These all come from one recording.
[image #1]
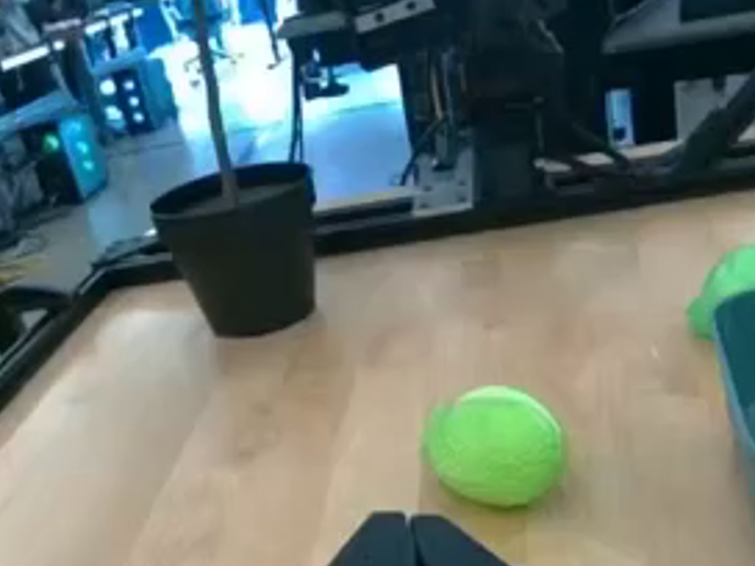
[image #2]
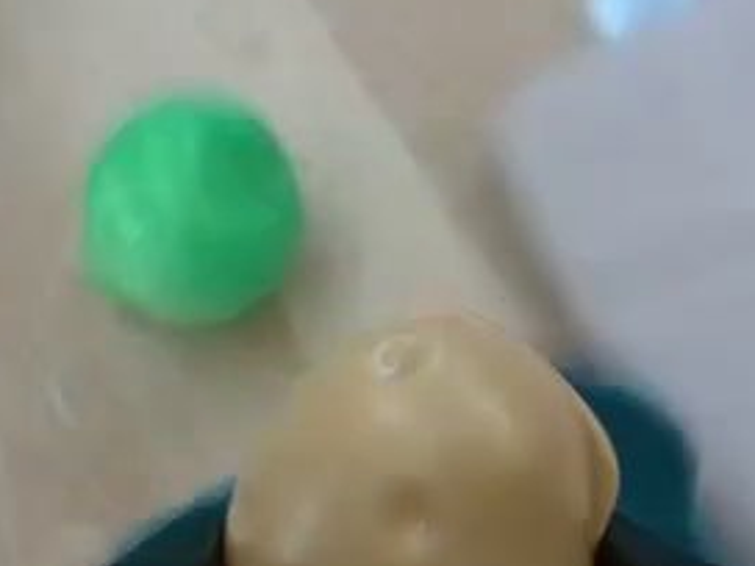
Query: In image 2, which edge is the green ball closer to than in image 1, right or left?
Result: left
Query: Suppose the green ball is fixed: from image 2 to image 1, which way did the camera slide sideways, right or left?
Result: left
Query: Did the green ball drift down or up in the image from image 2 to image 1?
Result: down
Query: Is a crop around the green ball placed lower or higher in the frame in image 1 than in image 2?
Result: lower
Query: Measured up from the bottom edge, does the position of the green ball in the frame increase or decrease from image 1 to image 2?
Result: increase
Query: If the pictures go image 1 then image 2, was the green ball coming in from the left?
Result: no
